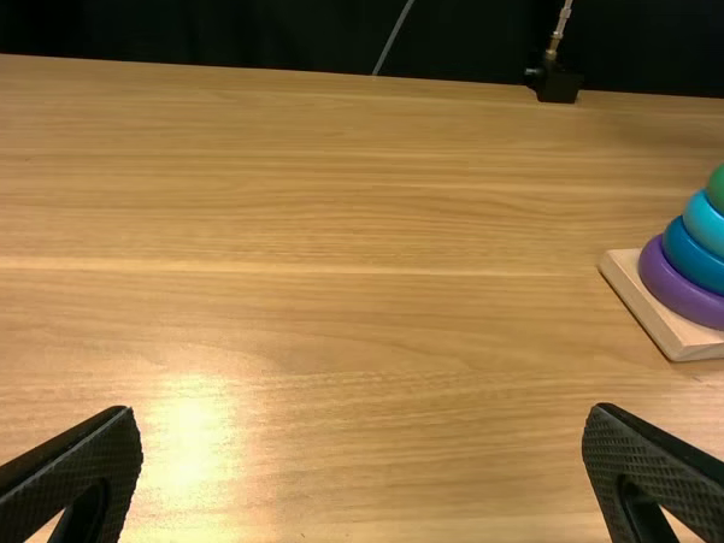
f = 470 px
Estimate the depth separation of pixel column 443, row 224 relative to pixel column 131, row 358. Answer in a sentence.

In this image, pixel column 443, row 224 is behind pixel column 131, row 358 by roughly 0.114 metres.

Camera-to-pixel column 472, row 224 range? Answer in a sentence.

Measured from the camera, pixel column 472, row 224 is 0.365 metres away.

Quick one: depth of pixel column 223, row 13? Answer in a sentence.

The estimated depth of pixel column 223, row 13 from the camera is 0.542 metres.

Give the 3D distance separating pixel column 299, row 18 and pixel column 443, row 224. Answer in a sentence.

The vector from pixel column 299, row 18 to pixel column 443, row 224 has a length of 0.349 metres.

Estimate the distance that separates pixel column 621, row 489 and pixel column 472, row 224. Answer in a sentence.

The distance separating pixel column 621, row 489 and pixel column 472, row 224 is roughly 0.305 metres.

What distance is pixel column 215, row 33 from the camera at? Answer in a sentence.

In camera coordinates, pixel column 215, row 33 has a depth of 0.554 metres.

